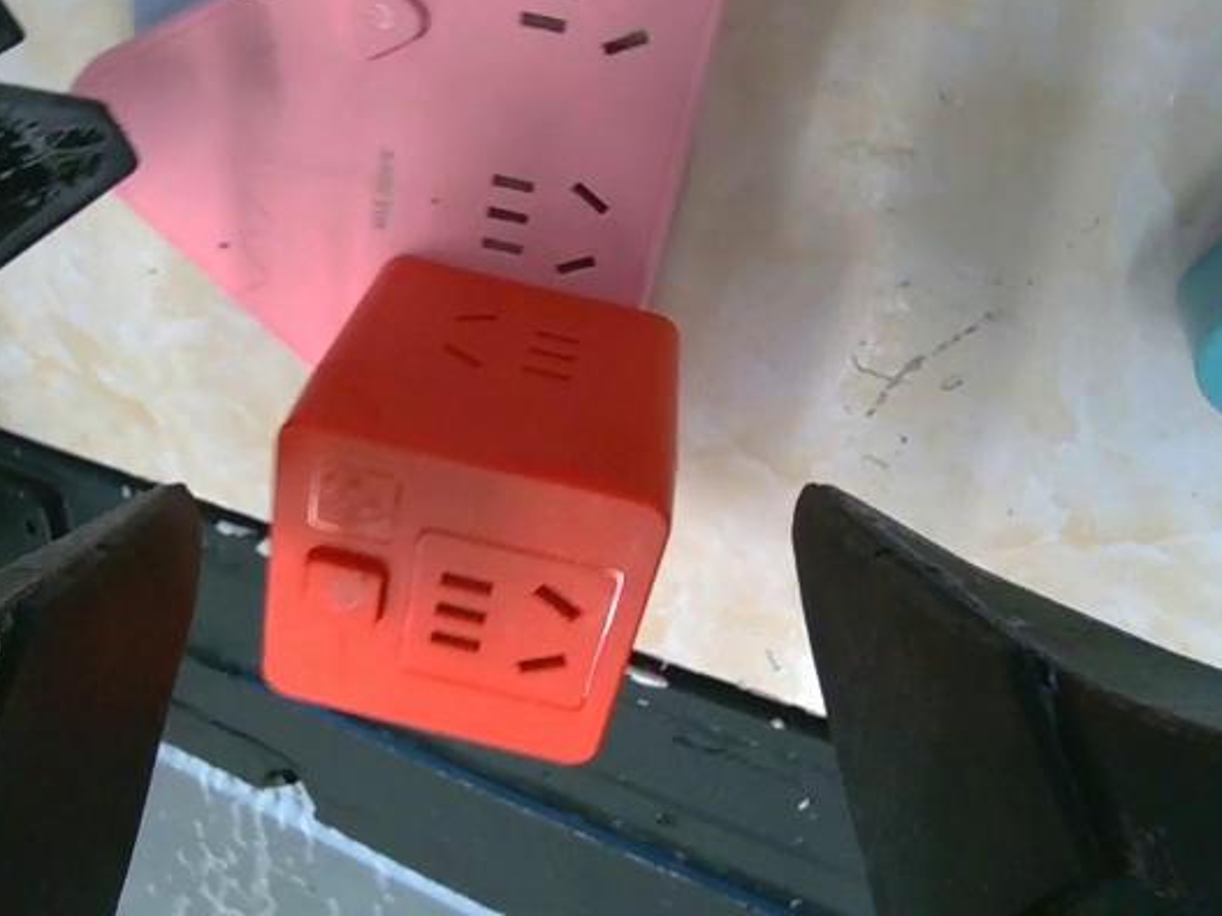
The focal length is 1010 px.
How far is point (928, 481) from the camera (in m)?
0.21
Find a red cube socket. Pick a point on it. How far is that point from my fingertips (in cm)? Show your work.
Where the fingertips would meet: pixel (497, 504), depth: about 14.9 cm
Red cube socket: pixel (471, 497), depth: about 14.5 cm
Ahead = object depth - fingertip depth = 14.5 - 14.9 = -0.4 cm
Right of the fingertips: about -0.4 cm
Down from the fingertips: about -0.2 cm
Straight-line distance = sqrt(ahead^2 + right^2 + down^2) = sqrt((-0.4)^2 + (-0.4)^2 + (-0.2)^2) = 0.6 cm
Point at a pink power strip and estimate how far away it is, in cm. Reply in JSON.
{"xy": [425, 98], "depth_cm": 17.7}
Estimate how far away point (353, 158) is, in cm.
18.4
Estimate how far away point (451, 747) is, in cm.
30.9
